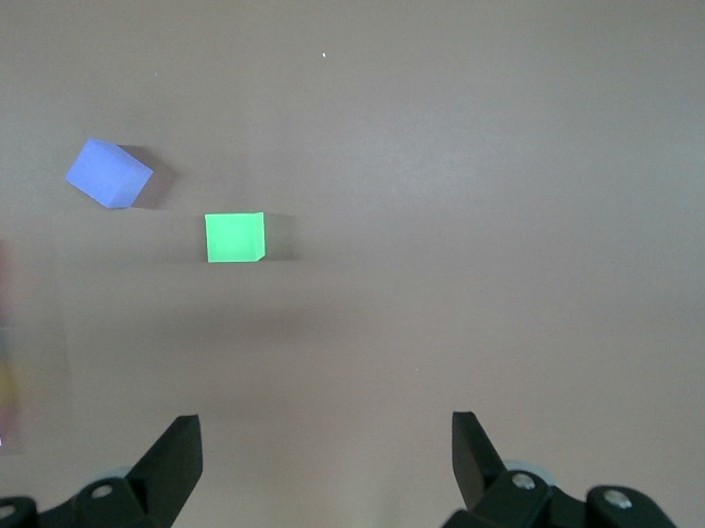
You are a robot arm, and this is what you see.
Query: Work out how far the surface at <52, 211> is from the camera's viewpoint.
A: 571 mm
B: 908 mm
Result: A
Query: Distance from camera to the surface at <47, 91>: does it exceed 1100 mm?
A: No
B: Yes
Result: A
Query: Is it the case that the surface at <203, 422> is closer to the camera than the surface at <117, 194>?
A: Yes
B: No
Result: B
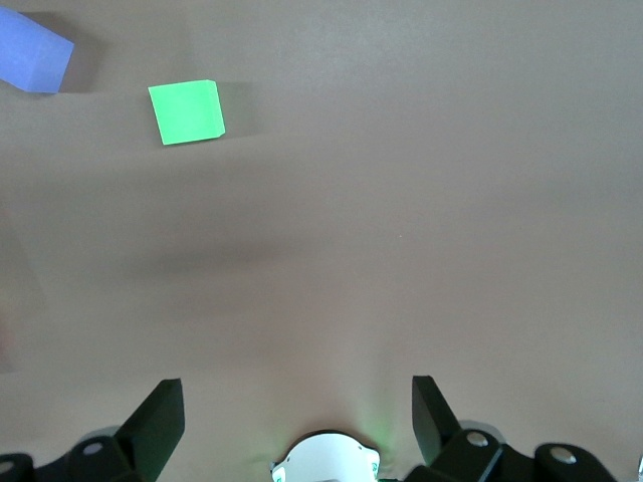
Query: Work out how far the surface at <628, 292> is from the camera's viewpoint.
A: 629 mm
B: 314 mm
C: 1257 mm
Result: A
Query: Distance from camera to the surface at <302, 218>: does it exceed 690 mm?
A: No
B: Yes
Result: A
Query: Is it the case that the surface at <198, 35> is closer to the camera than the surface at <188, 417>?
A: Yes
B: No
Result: A
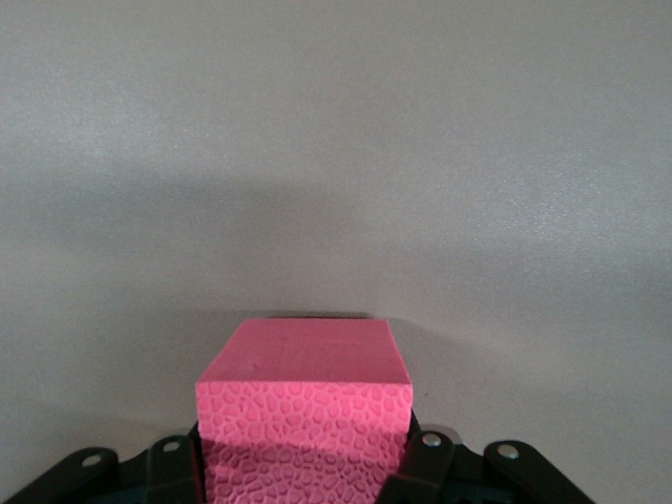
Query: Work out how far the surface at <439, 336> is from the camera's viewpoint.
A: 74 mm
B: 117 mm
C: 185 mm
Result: C
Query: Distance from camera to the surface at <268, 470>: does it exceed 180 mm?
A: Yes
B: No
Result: B
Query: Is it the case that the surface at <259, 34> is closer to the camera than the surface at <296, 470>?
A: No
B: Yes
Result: A
